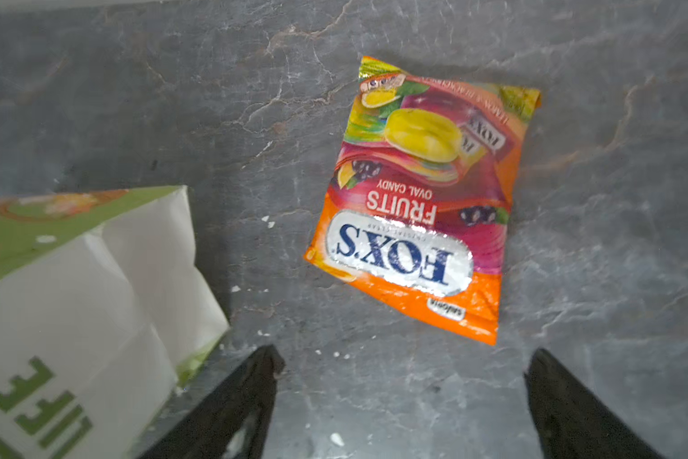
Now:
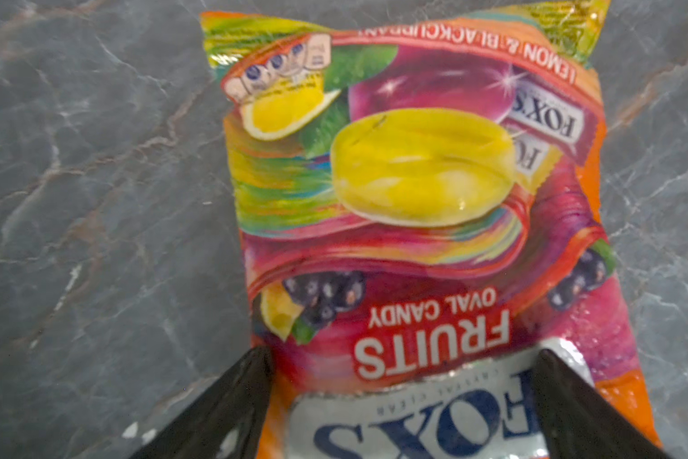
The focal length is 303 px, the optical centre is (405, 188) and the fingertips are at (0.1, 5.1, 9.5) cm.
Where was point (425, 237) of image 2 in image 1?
[410, 158]
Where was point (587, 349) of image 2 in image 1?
[475, 254]
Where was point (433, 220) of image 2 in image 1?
[415, 152]
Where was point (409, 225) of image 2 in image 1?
[405, 151]
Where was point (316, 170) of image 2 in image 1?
[380, 122]
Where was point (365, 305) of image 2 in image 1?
[378, 177]
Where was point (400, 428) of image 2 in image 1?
[374, 238]
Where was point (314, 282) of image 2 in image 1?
[363, 163]
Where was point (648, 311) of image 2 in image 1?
[529, 270]
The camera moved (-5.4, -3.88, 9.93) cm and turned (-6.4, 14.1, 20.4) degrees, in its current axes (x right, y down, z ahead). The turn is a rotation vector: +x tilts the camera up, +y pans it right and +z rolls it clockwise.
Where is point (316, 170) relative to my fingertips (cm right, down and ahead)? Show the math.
In image 1: (380, 122)
Lens distortion: small, but non-square pixels can throw off triangulation
Depth: about 8.4 cm
Right of the camera = (x - centre x) * depth / focal length = (316 - 405) * 8.4 / 303 = -2.5 cm
Down from the camera = (y - centre y) * depth / focal length = (170 - 188) * 8.4 / 303 = -0.5 cm
Offset = (right, down, depth) - fingertips = (-2.5, -0.5, 8.4) - (0.1, 5.1, 9.5) = (-2.6, -5.6, -1.1) cm
If I closed now, would that point be between the fingertips? no
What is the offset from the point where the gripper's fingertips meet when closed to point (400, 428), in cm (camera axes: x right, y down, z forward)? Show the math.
In image 1: (374, 238)
Lens distortion: small
Corrected for the turn = (374, 238) rotated by (6.4, -14.1, -20.4) degrees = (312, 227)
Shift in y = 227 - 428 = -201 px
Pixels from centre = 227 - 188 = 39 px
Depth = (focal length * move down - pixels from centre * move ahead) / shift = (303 * (-3.88) - 39 * 9.93) / (-201) = (-1175.64 - 387.27) / (-201) = -1562.91 / (-201) = 7.8 cm
Right of the camera: about -0.1 cm
Down from the camera: about 5.8 cm
Offset = (right, down, depth) - fingertips = (-0.1, 5.8, 7.8) - (0.1, 5.1, 9.5) = (-0.2, 0.7, -1.7) cm
If I closed now, would that point be between the fingertips? yes
